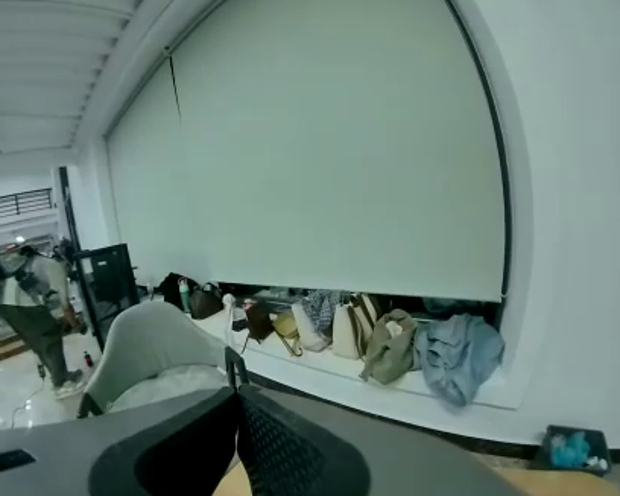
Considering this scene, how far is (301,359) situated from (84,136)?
3.794 m

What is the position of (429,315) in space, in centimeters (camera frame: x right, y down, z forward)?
(63.3, 33.2, 117.9)

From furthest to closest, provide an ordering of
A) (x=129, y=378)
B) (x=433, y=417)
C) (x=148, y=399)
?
(x=148, y=399), (x=433, y=417), (x=129, y=378)

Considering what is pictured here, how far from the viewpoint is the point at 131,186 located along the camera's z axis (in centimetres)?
196.7

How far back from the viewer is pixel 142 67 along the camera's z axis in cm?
143.4

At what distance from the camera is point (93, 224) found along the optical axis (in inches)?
92.54

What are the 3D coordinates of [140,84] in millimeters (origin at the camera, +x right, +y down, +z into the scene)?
(-1477, -1657, 1600)

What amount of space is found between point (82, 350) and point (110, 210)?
1.787 meters

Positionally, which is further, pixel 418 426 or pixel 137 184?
pixel 137 184

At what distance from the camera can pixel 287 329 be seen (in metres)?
1.174

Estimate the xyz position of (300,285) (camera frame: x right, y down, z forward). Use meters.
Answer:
(-0.049, 0.200, 1.246)

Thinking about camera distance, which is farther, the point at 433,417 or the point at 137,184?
the point at 137,184

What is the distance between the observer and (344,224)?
1.089m

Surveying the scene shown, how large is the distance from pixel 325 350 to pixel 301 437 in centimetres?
105.1

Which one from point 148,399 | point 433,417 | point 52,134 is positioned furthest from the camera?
point 52,134

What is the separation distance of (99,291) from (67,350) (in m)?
1.460

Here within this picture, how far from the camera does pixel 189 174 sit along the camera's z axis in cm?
149.9

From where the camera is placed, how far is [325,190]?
1.096 m

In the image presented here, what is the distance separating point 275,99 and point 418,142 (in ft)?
2.336

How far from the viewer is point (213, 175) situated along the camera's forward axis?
1396 mm

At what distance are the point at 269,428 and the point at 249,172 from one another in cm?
132.8

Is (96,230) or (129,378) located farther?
(96,230)

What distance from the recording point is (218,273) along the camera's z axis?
1.538 metres
